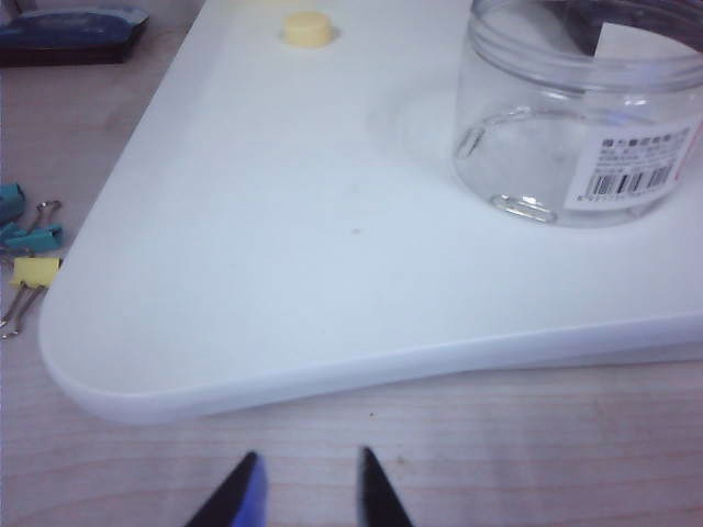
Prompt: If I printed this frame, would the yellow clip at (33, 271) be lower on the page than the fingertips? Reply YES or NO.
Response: NO

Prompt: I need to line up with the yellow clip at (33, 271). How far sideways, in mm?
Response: left 172 mm

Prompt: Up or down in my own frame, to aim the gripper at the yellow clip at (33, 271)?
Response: down

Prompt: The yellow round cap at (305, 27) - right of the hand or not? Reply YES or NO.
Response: NO

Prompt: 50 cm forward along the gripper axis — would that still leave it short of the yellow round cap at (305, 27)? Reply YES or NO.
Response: NO

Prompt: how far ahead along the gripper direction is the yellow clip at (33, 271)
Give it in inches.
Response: about 6.8 in

